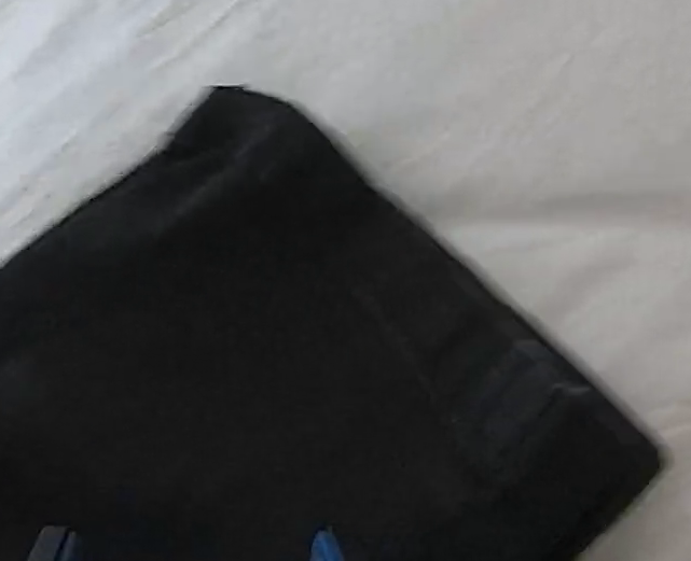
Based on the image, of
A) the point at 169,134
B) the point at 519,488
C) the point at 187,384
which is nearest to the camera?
the point at 519,488

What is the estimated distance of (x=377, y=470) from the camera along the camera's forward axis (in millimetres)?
144

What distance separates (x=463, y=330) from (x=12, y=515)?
0.129m

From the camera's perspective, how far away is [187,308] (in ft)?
0.598

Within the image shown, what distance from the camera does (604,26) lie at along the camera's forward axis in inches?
8.82

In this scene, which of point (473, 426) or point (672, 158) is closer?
point (473, 426)

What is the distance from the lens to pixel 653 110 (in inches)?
7.81

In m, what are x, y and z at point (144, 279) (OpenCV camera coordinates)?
(-0.059, -0.001, 0.189)

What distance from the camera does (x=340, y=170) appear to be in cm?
19.7

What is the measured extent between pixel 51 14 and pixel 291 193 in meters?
0.251

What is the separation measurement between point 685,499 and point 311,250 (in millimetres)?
119

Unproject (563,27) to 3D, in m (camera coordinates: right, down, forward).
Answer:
(0.085, -0.095, 0.227)

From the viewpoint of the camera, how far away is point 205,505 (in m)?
0.148

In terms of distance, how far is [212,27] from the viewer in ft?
0.918

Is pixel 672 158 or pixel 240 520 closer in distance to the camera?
pixel 240 520

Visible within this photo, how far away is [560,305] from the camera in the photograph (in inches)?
6.72

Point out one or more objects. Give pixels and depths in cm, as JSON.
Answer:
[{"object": "pants", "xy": [192, 377], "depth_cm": 17.1}]
